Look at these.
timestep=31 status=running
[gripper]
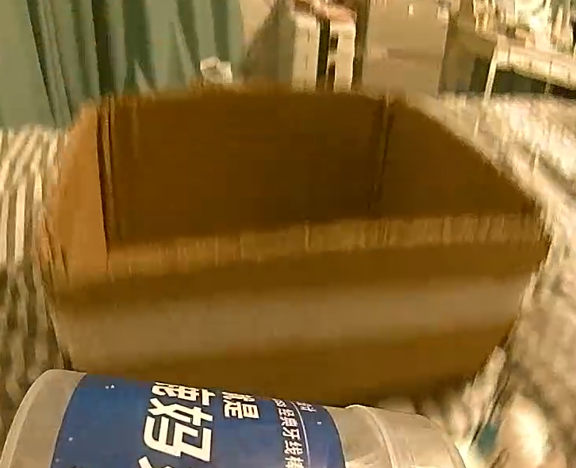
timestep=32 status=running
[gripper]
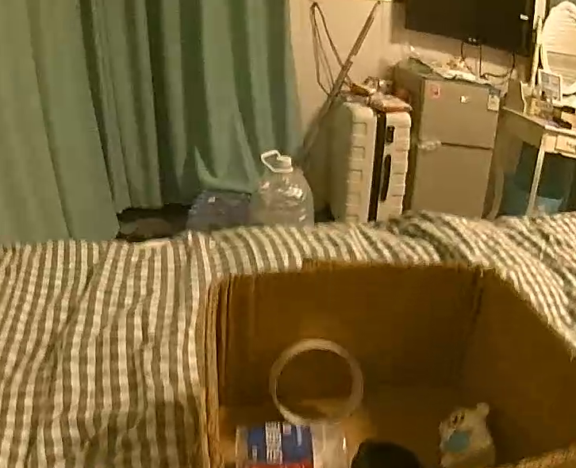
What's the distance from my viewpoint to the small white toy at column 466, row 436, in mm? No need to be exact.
About 383 mm
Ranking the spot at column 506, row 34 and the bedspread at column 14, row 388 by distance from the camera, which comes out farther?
The spot at column 506, row 34
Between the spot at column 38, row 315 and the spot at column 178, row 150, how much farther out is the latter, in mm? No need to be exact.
About 1812 mm
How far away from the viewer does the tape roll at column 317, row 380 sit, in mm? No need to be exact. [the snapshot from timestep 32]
About 461 mm
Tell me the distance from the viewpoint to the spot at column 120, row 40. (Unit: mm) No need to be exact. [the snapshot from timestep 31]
About 2134 mm
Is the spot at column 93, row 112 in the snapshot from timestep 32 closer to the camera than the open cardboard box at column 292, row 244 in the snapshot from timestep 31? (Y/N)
N
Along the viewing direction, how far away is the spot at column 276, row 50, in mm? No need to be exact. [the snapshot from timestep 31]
About 2194 mm
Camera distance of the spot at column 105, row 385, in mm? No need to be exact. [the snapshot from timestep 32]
About 457 mm
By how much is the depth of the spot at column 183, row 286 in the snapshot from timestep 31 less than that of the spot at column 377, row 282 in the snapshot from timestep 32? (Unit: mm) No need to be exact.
229 mm
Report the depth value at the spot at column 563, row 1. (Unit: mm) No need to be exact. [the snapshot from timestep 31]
About 2312 mm
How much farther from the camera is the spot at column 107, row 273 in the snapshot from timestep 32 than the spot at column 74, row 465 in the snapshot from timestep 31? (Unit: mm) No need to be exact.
560 mm
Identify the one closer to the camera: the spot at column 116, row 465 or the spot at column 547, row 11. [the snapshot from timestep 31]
The spot at column 116, row 465
